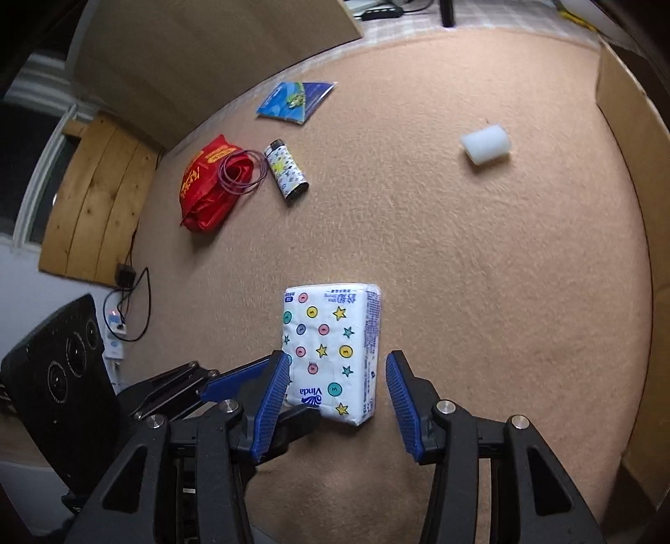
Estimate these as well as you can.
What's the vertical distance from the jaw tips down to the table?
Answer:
2.6 cm
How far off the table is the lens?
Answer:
14.1 cm
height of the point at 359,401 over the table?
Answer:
2.4 cm
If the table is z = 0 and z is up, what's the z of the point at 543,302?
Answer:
0.0 cm
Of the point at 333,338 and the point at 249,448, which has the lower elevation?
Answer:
the point at 333,338
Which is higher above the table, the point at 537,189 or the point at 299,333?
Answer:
the point at 299,333
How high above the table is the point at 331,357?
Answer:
2.7 cm
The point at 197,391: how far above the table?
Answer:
5.8 cm
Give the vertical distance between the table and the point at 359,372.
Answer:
2.5 cm
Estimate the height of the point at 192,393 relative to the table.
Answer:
6.1 cm
